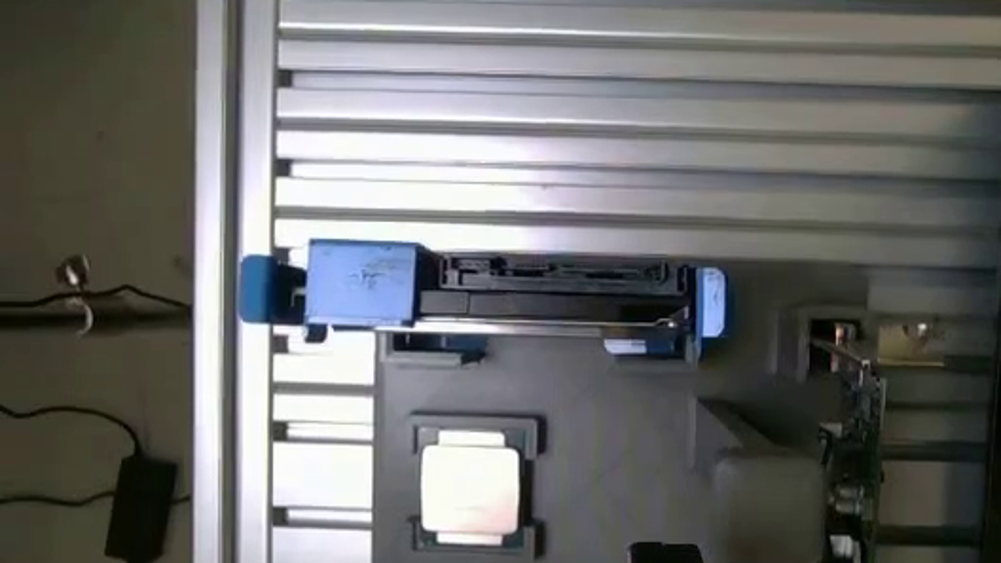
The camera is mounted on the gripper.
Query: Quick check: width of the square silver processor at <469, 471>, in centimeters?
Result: 4.2 cm
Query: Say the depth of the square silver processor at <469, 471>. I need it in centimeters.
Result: 31.9 cm
